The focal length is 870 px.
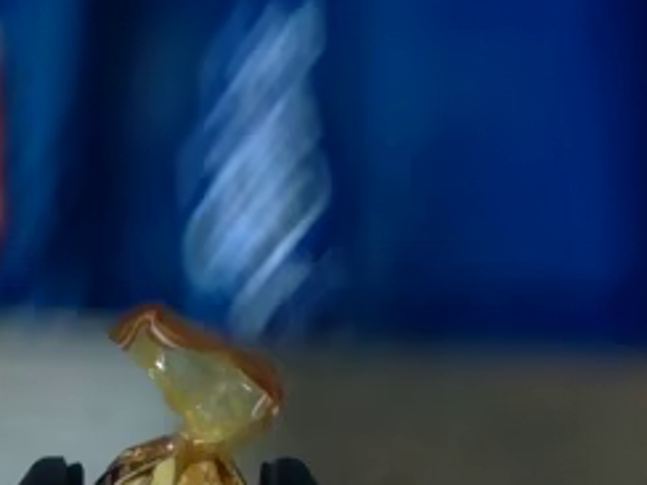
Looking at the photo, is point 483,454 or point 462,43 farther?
point 462,43

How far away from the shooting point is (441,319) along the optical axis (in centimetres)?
30.1

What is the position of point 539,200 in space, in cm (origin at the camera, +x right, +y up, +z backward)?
(7.7, 1.6, -32.8)

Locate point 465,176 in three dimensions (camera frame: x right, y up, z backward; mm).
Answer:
(51, 25, -328)

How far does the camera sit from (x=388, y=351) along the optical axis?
31.7 cm

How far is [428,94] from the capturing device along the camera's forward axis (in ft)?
1.092

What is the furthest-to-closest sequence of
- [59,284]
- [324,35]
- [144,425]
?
[324,35] > [144,425] > [59,284]

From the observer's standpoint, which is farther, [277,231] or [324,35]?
[324,35]

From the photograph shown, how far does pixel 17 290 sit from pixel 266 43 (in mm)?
131

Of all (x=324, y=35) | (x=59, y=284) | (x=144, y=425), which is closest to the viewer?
(x=59, y=284)

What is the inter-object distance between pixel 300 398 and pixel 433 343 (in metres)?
0.052

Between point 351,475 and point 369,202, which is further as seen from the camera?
point 351,475

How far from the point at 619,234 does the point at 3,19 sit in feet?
0.784

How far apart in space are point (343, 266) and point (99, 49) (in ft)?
0.371

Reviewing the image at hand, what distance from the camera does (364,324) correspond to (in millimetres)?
271

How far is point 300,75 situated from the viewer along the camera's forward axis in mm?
312

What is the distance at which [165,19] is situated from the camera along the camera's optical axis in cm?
32.8

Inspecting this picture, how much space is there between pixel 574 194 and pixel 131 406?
176 mm

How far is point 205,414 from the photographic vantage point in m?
0.097

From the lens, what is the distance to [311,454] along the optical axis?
307 mm

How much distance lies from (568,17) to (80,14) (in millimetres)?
187

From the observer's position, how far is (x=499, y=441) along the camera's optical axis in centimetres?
31.4

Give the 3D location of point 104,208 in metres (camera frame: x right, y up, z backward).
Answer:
(-0.077, 0.012, -0.299)
